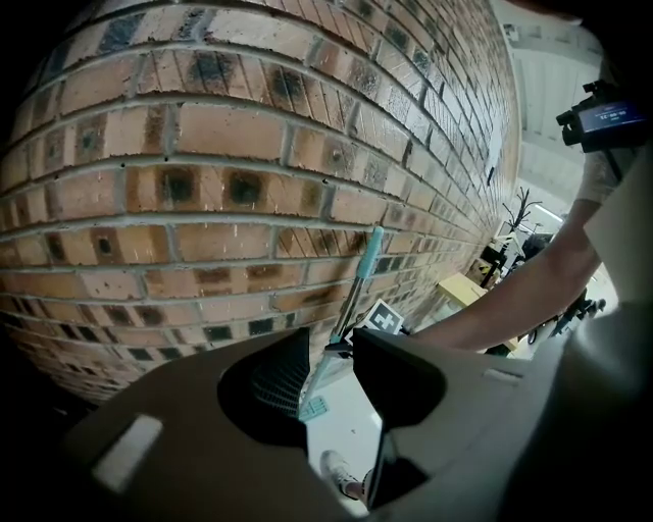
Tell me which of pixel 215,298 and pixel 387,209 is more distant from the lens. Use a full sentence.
Checking pixel 215,298 against pixel 387,209, the farther from the camera turns out to be pixel 387,209.
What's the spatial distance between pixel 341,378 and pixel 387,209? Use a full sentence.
The 3D distance between pixel 341,378 and pixel 387,209 comes to 116.2 centimetres.
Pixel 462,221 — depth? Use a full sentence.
The z-distance from the camera to pixel 462,221 is 55.6 centimetres.
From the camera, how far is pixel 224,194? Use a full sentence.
From the lens, pixel 224,194 is about 14.0 centimetres away.
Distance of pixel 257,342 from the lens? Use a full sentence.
Along the camera's viewing axis, pixel 257,342 is 6.9 centimetres out.
